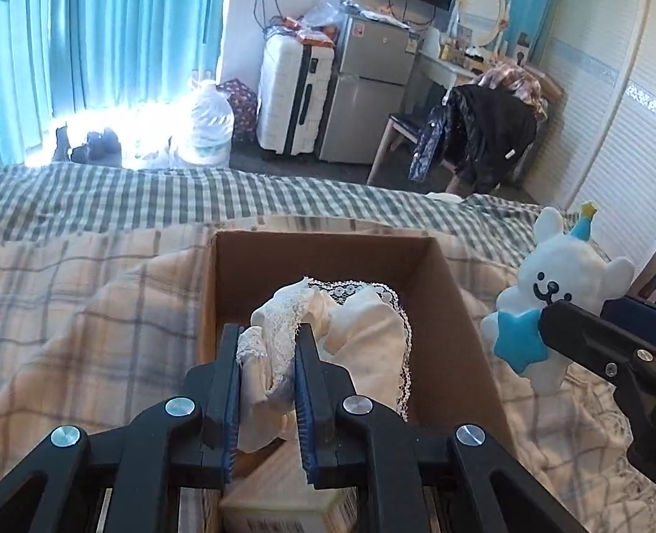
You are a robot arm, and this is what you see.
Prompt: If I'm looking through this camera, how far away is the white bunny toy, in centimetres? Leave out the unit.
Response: 12.8

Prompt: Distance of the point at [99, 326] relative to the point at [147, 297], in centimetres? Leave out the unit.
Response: 5.2

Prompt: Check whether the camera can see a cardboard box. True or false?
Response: true

